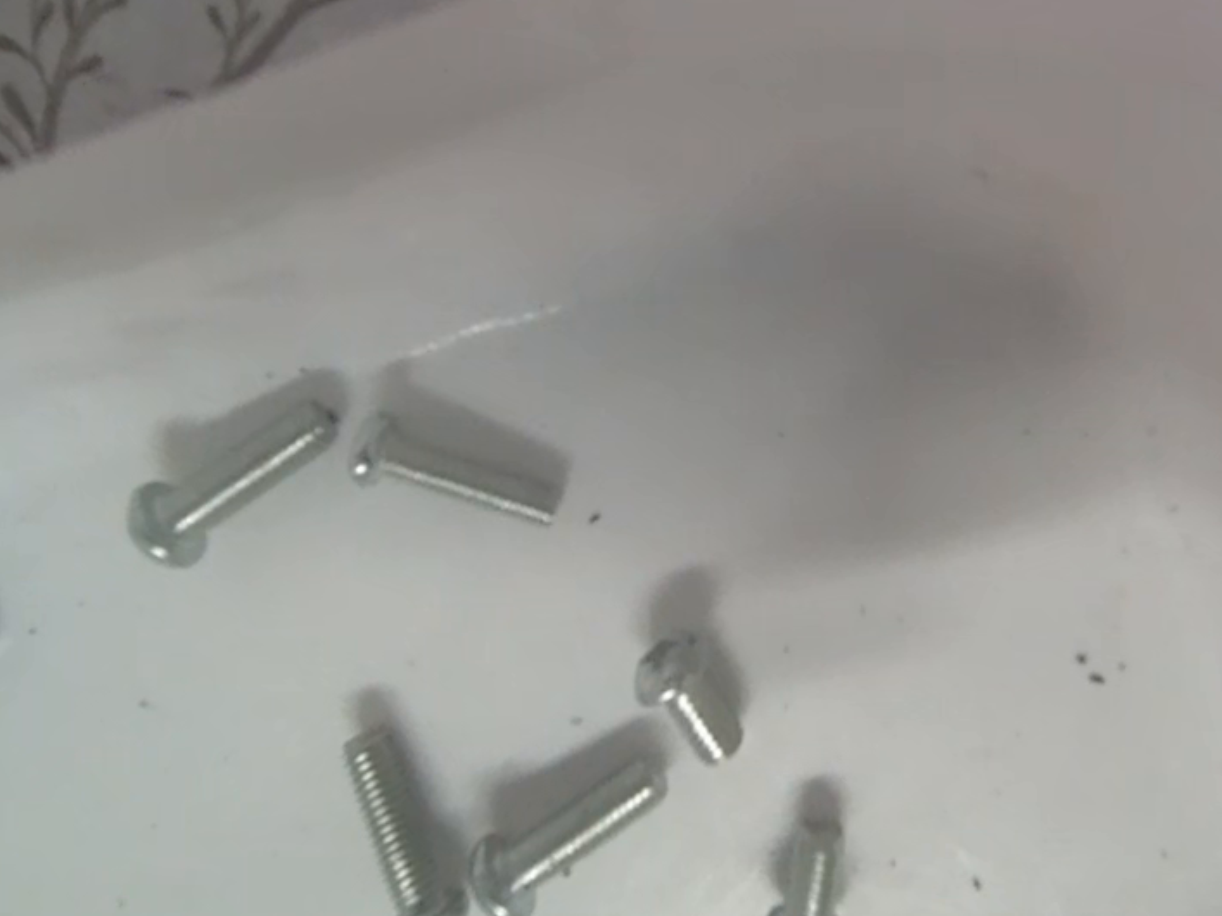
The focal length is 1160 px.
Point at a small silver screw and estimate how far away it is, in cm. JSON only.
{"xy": [510, 865], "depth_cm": 13.5}
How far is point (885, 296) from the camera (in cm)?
12.1
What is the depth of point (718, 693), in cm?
13.0
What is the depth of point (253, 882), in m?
0.140
